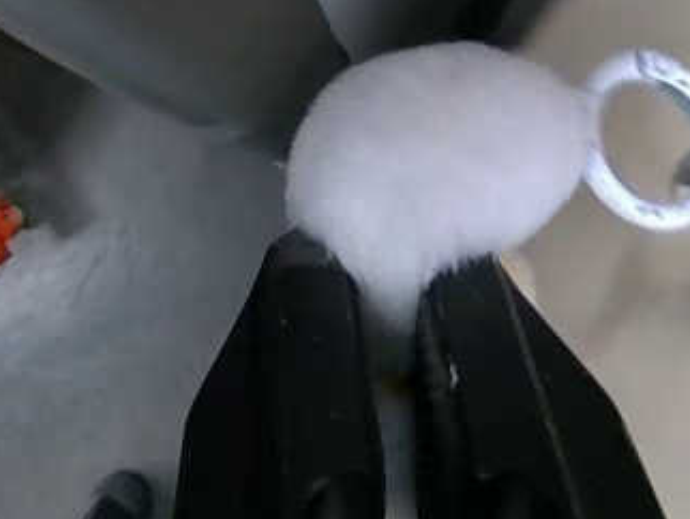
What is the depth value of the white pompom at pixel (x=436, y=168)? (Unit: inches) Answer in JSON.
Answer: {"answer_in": 3.1}
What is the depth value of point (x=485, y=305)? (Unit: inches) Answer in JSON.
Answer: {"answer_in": 3.0}
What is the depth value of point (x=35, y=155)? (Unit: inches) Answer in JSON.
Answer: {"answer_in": 32.4}
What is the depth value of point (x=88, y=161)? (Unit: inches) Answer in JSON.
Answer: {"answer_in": 32.6}
